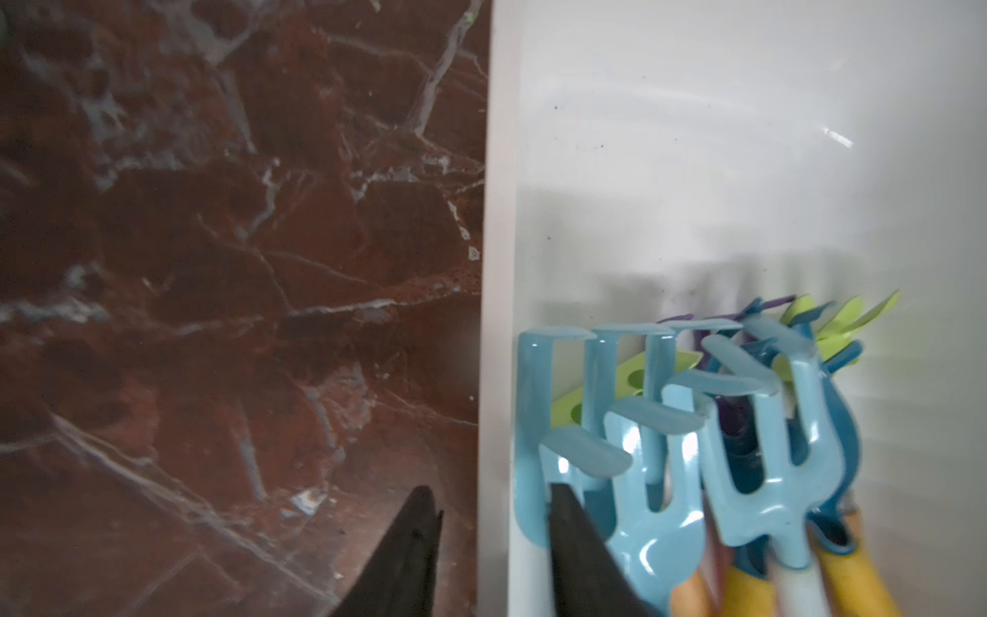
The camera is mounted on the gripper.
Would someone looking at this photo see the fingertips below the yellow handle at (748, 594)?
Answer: no
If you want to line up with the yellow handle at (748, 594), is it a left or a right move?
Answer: right
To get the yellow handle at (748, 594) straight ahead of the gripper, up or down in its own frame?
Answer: down
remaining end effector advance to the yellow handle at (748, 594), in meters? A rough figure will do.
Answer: ~0.02 m
